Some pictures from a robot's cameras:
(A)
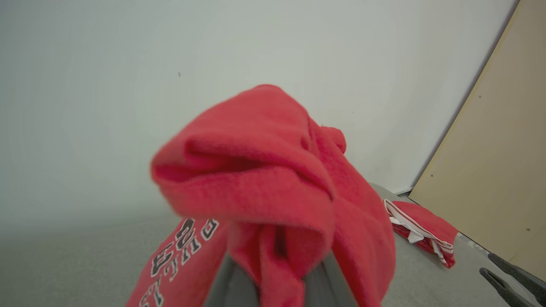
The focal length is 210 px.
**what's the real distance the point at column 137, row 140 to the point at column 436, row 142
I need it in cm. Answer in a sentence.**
Measured in 3D, the distance from the point at column 137, row 140 to the point at column 436, row 142 is 149.5cm.

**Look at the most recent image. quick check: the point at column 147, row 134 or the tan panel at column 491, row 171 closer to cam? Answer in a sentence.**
Between the point at column 147, row 134 and the tan panel at column 491, row 171, the lens is nearest to the point at column 147, row 134.

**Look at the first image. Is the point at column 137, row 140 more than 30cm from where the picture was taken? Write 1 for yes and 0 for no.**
1

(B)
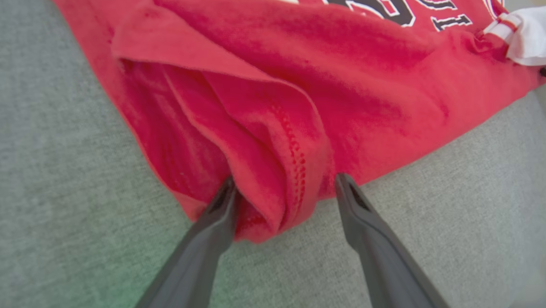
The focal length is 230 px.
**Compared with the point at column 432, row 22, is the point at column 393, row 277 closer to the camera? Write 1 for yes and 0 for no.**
1

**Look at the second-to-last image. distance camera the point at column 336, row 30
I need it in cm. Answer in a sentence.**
The camera sees the point at column 336, row 30 at a depth of 54.6cm.

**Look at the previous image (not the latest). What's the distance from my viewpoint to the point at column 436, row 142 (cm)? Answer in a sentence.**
The point at column 436, row 142 lies at roughly 121.9cm from the camera.

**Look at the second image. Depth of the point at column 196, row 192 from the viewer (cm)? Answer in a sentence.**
The point at column 196, row 192 lies at roughly 9.3cm from the camera.

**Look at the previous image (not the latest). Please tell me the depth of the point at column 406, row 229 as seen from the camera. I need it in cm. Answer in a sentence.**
The z-distance from the camera to the point at column 406, row 229 is 49.2cm.

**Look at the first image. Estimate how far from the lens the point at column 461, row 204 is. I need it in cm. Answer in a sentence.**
The camera sees the point at column 461, row 204 at a depth of 116.8cm.

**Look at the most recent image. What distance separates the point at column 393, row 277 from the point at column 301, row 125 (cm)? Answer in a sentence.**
The distance of the point at column 393, row 277 from the point at column 301, row 125 is about 5.7cm.

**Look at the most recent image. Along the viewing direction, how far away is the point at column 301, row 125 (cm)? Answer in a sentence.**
From the lens, the point at column 301, row 125 is about 8.7cm away.

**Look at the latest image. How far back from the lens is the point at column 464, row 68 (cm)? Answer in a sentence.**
The picture puts the point at column 464, row 68 at a depth of 17.1cm.

